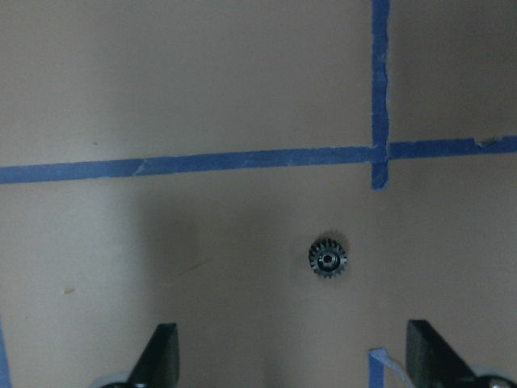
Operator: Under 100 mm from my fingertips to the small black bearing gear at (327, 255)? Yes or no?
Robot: yes
